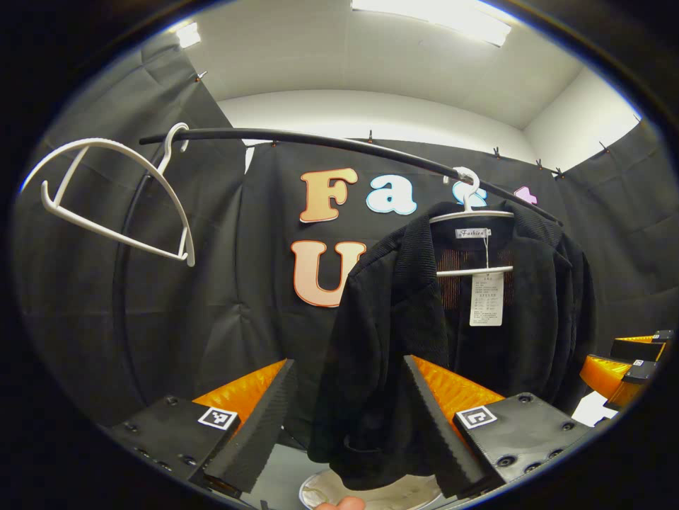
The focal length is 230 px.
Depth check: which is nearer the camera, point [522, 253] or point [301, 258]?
Point [522, 253]

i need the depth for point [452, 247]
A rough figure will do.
Around 32 cm

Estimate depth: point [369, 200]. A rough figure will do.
Around 106 cm

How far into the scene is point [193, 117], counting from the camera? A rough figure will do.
Around 61 cm

